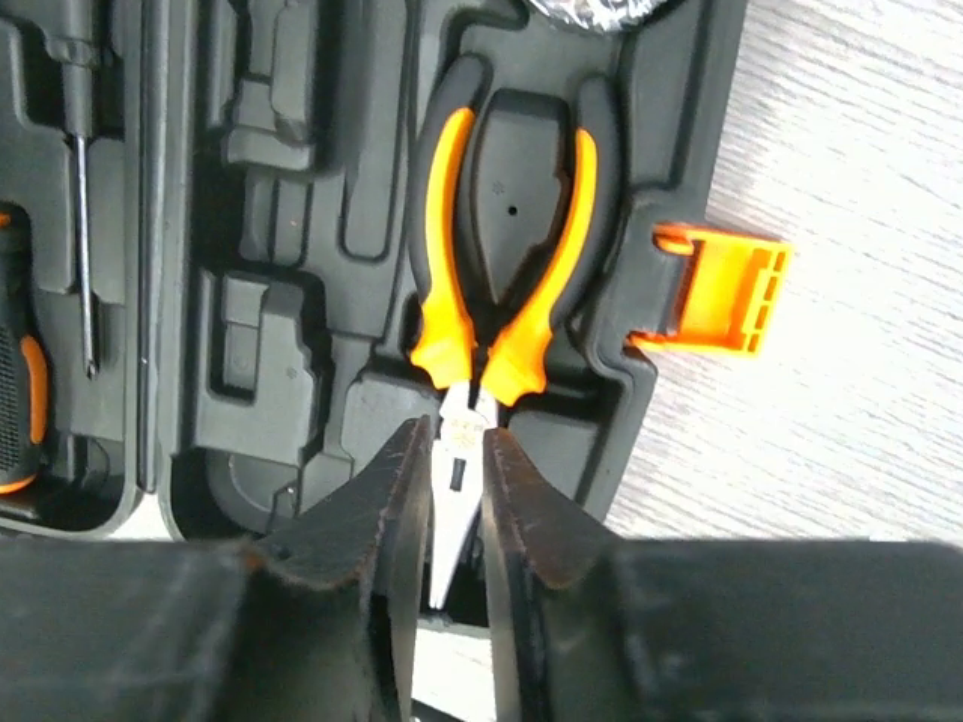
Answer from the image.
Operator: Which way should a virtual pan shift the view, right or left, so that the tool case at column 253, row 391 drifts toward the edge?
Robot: Right
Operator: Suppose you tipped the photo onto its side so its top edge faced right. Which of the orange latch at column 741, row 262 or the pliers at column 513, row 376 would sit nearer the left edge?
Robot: The pliers
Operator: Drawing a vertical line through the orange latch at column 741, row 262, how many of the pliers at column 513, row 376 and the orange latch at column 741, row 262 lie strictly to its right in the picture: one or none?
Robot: None
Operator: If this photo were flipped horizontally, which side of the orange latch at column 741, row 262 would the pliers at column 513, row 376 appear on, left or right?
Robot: Right
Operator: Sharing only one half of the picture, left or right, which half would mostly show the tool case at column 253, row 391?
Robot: Left
